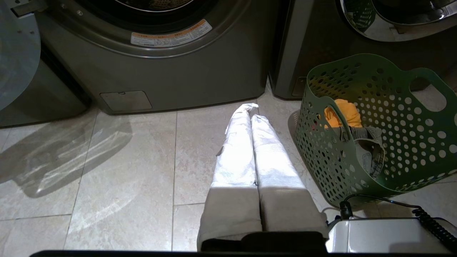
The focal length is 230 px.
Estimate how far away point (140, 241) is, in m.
0.714
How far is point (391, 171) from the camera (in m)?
0.741
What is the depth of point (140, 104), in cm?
89.5
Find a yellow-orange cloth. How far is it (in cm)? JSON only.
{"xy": [354, 120], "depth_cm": 79.3}
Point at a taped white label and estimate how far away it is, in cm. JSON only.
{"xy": [173, 39], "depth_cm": 70.1}
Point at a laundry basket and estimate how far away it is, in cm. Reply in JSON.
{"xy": [361, 79], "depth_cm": 74.7}
